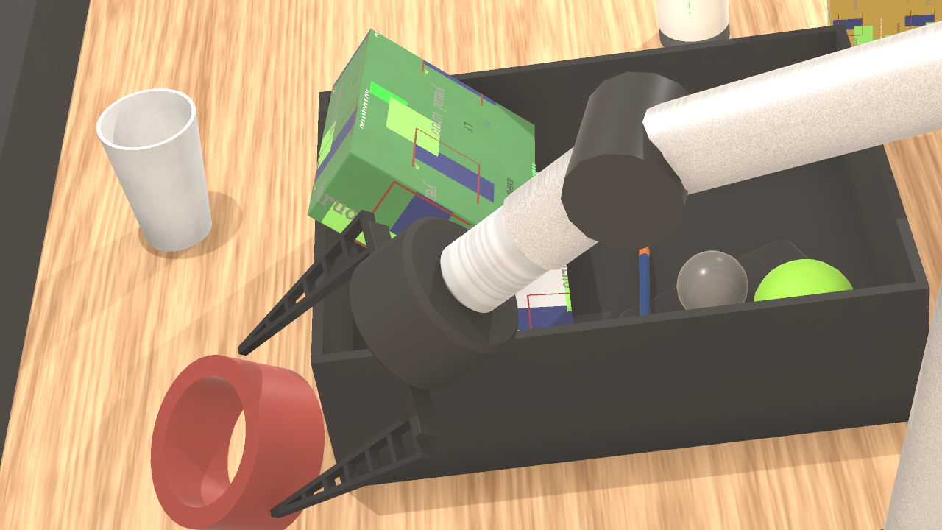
Depth to the box near [414, 145], please. Measure in feet.
4.5
Depth to the cup near [161, 168], please. Measure in feet.
5.0
Depth to the spot at pixel [3, 281], please. Measure in feet.
5.8
Depth to the spot at pixel [514, 179], please. Measure in feet.
4.6
Depth to the pen near [644, 282], please. Measure in feet.
4.8
Depth to the spot at pixel [664, 425], please. Measure in feet.
4.4
